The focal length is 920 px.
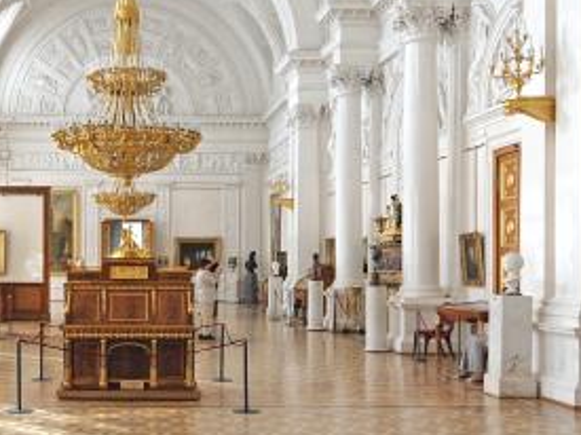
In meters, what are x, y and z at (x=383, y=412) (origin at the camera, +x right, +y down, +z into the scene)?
(0.91, 1.99, 9.62)

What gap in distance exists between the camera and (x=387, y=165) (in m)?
19.8

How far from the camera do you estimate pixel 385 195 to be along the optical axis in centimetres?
2006

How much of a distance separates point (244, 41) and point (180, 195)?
622 cm

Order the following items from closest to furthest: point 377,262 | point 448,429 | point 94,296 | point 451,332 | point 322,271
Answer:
point 448,429 → point 94,296 → point 451,332 → point 377,262 → point 322,271

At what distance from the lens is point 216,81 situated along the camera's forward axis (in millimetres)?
35770

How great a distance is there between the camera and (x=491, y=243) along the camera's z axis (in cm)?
1413

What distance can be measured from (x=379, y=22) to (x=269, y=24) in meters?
9.33

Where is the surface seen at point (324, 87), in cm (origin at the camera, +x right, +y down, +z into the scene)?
(81, -344, 2524)

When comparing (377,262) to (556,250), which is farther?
(377,262)

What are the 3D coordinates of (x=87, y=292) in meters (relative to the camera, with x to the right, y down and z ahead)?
(-2.34, 0.87, 10.42)

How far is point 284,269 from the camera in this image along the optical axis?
2599cm

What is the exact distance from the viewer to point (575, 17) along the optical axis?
36.5 ft

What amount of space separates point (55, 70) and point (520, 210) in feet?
83.5

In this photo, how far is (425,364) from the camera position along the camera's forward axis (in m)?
14.5

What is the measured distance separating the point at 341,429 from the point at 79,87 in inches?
1116

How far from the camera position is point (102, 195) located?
20861 mm

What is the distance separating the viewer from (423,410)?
9.86 m

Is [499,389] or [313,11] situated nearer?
[499,389]

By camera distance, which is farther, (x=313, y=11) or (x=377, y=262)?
(x=313, y=11)

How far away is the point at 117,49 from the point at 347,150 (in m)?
8.37

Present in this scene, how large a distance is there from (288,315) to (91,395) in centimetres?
1421

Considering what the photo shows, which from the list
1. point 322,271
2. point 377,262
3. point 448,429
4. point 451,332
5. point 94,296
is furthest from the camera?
point 322,271
